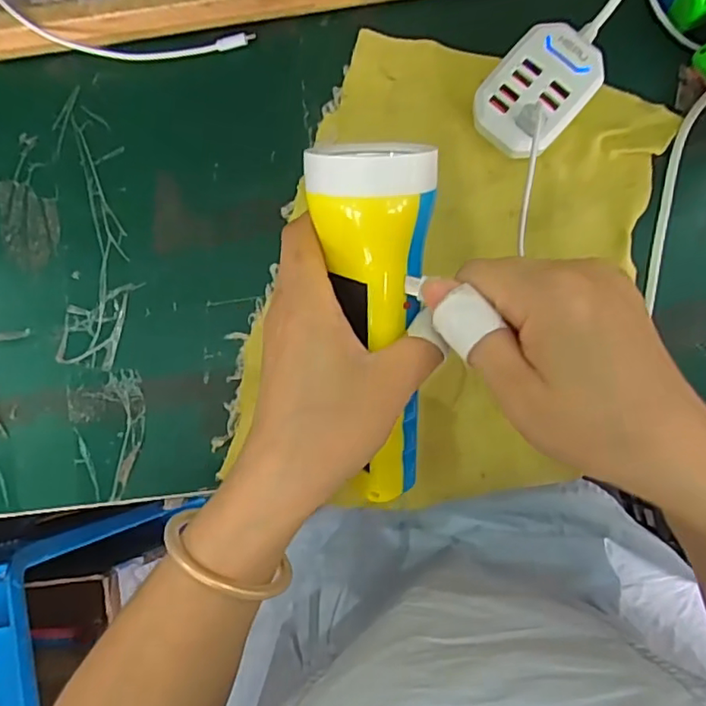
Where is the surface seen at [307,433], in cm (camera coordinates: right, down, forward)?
(-1.8, 3.2, 23.0)

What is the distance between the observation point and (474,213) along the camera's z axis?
34.6 centimetres

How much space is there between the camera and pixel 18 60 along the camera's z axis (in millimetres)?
381

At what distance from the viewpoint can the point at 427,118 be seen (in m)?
0.36

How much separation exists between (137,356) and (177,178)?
0.12 metres

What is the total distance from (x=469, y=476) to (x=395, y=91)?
241mm

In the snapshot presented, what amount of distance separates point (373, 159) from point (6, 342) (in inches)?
11.24

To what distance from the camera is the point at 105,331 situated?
1.211ft

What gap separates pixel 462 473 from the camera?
0.35 meters

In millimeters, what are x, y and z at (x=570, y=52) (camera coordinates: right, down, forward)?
(124, -171, 331)

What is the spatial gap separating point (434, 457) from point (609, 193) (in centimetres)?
19.0

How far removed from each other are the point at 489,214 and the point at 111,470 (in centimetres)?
27.8

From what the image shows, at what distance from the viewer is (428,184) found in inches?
9.07

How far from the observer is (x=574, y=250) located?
1.133 feet

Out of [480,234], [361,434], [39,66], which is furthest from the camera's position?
[39,66]

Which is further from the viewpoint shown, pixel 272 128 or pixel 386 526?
pixel 386 526

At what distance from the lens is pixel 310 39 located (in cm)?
37.0

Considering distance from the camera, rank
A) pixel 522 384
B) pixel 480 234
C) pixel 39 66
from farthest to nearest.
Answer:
pixel 39 66 → pixel 480 234 → pixel 522 384

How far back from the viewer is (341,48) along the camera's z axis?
0.37 m

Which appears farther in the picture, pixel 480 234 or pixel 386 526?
pixel 386 526

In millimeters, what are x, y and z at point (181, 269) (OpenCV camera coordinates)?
(-108, -52, 367)

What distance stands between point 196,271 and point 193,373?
64mm

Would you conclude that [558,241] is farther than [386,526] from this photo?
No
